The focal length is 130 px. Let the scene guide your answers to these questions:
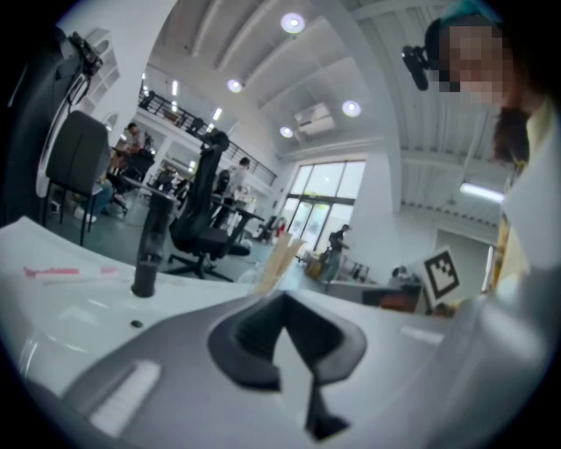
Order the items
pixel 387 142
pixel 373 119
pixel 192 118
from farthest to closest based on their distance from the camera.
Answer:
pixel 192 118 → pixel 373 119 → pixel 387 142

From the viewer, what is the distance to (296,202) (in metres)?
5.606

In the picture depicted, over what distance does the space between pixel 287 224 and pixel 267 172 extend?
3.036 metres

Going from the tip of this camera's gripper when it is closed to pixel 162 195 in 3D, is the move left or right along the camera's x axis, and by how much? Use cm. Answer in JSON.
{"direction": "left", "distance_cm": 18.9}

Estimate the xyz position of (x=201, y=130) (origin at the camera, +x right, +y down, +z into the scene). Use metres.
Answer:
(-3.320, -3.871, 4.235)

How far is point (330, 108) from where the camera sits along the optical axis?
3565 mm

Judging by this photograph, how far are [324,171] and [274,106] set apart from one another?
3656 millimetres

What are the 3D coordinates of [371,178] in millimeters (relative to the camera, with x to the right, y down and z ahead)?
(2756, -1420, 3508)

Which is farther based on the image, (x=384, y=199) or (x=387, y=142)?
(x=384, y=199)

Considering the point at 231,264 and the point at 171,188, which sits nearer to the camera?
the point at 231,264

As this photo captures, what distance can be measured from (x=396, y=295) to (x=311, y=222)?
4.788 m

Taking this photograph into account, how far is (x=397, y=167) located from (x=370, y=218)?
6.190 feet

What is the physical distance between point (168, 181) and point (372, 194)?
6.037 meters

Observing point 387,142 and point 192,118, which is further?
point 192,118

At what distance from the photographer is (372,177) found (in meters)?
3.489

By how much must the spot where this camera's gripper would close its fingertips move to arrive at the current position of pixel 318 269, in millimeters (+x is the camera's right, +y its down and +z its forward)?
(868, 1037, 2897)

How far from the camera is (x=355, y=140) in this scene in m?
3.842

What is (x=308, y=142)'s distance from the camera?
5513mm

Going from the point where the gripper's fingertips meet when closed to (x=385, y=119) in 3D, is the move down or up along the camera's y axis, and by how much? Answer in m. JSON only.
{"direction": "up", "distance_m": 1.256}

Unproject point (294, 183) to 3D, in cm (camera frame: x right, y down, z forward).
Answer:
(57.3, -193.6, 610.5)

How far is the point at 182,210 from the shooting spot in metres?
0.762

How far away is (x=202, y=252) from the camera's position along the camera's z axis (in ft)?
2.616

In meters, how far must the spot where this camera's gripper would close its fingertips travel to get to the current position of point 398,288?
0.140

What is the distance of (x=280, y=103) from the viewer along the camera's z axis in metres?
4.361

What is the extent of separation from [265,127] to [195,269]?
273.13 inches

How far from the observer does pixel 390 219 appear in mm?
2841

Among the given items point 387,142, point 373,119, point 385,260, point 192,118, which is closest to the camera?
point 387,142
